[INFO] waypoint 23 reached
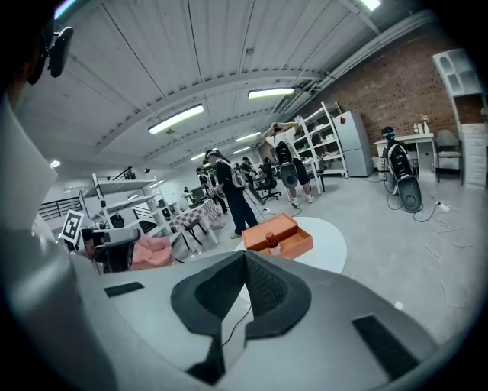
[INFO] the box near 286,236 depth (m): 0.49
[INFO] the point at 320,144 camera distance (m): 3.00
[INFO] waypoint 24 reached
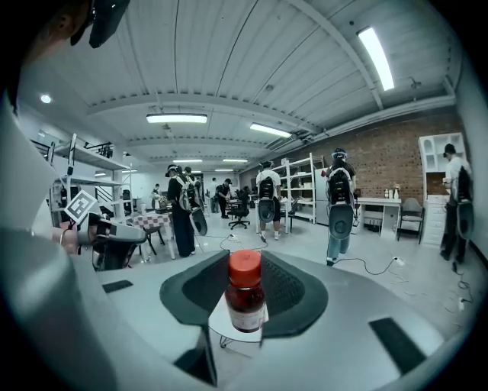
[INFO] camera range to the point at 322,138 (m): 3.01
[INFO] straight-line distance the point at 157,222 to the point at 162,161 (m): 4.54
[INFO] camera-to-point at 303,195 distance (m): 3.83
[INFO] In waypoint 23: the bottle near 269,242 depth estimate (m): 0.41
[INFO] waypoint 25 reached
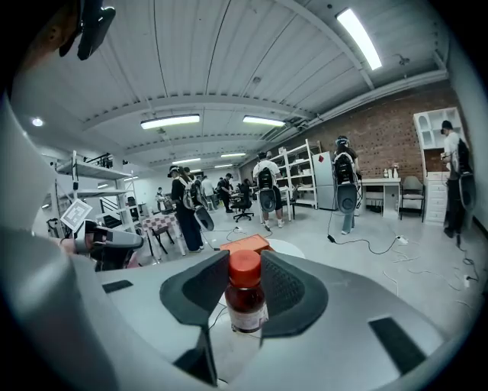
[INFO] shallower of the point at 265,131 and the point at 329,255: point at 329,255
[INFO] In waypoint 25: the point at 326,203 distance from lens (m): 2.80
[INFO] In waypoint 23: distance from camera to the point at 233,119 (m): 3.79
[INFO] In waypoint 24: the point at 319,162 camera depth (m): 3.35
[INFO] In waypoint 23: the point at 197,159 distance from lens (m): 5.48
